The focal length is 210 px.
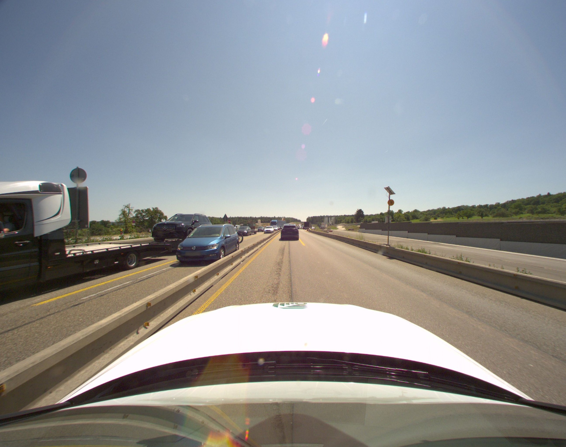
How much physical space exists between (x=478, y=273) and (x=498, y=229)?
46459mm

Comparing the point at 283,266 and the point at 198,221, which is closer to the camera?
the point at 283,266

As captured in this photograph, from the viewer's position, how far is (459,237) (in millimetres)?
47071

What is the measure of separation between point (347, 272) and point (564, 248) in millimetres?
42077

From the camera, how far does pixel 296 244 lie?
15883 mm

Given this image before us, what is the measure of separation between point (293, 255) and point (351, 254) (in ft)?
9.79

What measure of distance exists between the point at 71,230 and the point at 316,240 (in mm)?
17205

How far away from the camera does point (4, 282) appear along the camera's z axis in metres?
4.34

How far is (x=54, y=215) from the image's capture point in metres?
5.24

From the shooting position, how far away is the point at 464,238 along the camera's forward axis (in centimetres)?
4568

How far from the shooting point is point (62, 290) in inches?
206

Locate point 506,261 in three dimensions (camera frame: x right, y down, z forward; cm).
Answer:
(2324, 411, 2241)

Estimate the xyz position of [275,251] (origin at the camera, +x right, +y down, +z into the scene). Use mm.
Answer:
(-655, 1656, 12332)

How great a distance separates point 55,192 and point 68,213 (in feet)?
1.87

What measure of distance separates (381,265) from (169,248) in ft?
30.9

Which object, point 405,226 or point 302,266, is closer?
point 302,266

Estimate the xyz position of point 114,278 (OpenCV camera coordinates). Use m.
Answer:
(-5.25, 1.70, 6.44)

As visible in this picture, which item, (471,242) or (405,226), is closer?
(471,242)

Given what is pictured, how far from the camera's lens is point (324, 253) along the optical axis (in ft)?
36.8

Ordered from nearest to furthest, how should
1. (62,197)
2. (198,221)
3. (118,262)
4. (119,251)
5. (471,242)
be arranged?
1. (62,197)
2. (118,262)
3. (119,251)
4. (198,221)
5. (471,242)

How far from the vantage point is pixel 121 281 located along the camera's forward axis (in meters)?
6.15

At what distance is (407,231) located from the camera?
224 ft

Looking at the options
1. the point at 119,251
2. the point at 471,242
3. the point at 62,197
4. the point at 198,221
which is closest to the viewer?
the point at 62,197
